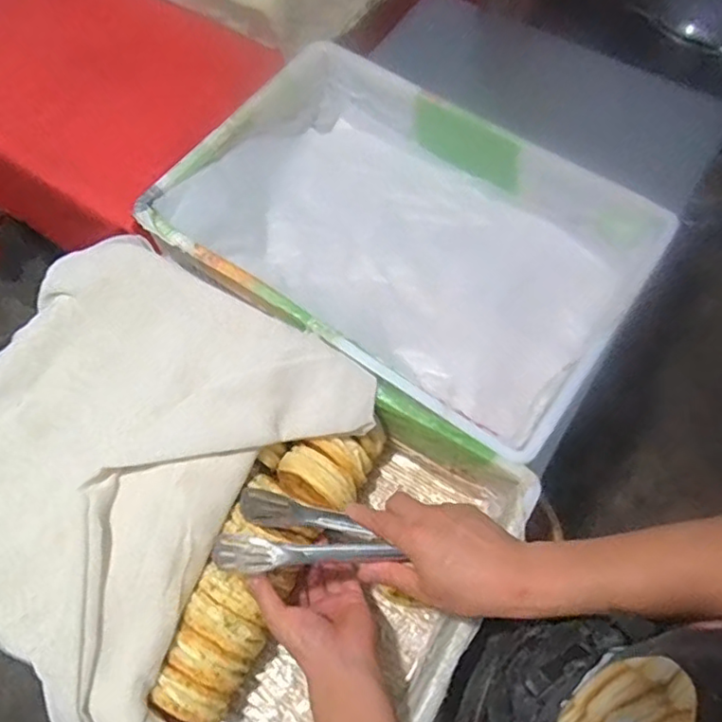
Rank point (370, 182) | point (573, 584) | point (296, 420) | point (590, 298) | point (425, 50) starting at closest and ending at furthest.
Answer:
1. point (573, 584)
2. point (296, 420)
3. point (590, 298)
4. point (370, 182)
5. point (425, 50)

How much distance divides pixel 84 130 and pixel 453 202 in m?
0.765

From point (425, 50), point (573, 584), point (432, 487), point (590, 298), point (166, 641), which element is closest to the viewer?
point (573, 584)

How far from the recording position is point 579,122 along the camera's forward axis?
4.124ft

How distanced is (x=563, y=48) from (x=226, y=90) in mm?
664

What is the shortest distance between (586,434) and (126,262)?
1489mm

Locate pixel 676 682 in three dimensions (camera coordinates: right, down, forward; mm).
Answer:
(163, 166, 314)

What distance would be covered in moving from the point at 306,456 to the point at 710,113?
0.958m

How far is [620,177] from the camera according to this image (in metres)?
1.386

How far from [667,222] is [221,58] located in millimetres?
948

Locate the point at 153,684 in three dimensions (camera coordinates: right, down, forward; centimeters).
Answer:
(-19.6, 30.6, 57.0)

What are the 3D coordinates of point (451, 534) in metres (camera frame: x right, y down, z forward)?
(0.078, 0.149, 0.520)

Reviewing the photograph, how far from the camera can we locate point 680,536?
1.496ft

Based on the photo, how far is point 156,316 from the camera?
717 millimetres

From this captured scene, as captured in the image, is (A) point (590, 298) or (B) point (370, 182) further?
(B) point (370, 182)

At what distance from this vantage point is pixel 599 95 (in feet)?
3.922

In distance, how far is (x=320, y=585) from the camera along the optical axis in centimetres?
66.7

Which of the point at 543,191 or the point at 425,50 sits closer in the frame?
the point at 543,191

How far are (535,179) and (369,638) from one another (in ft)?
2.032

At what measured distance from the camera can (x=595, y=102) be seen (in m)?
1.209

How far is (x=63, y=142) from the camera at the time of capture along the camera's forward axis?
1.164 meters

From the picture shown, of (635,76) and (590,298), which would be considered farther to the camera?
(635,76)

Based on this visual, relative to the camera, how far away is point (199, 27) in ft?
4.215
